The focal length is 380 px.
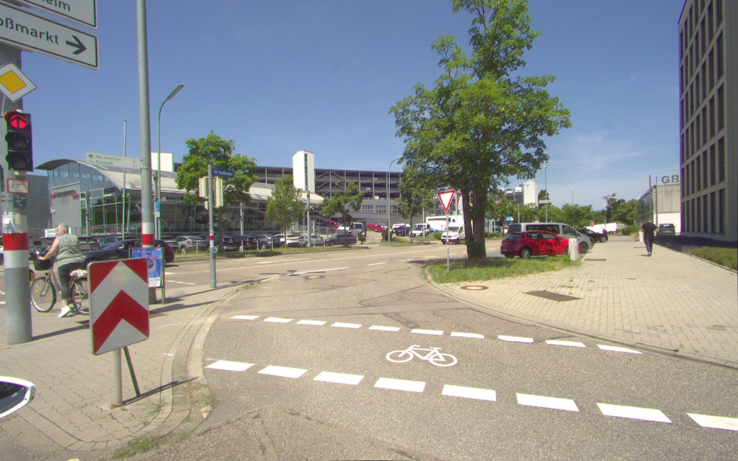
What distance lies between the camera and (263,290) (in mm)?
10643

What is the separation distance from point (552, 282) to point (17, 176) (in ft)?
258

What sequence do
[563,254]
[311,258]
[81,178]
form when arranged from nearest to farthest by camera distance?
[563,254] → [311,258] → [81,178]

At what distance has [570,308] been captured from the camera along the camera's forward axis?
7.76 meters

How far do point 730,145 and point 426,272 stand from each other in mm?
25249

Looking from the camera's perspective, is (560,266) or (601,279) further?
(560,266)

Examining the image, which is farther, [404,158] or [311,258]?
[311,258]

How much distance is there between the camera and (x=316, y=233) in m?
53.4

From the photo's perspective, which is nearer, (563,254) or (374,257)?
(563,254)

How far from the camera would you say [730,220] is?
25.0 metres

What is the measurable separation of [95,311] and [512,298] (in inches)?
354

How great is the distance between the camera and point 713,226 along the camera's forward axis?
29.7 metres

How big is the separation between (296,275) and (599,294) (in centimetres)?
962

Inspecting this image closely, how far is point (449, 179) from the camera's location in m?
16.0

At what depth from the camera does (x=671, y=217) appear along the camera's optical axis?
56.9m

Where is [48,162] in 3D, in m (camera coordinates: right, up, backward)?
(-43.13, 9.72, -50.71)

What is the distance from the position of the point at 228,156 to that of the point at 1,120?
68.5 ft

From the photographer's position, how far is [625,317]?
6.83 m

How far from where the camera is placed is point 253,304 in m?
8.53

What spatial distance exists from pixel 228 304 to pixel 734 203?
32.1m

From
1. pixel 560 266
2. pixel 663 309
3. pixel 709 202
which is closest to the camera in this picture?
pixel 663 309

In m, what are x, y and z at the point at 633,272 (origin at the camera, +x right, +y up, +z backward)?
(8.68, -1.12, -12.40)

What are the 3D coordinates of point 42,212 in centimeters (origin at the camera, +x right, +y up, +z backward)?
(-5242, 386, -6044)
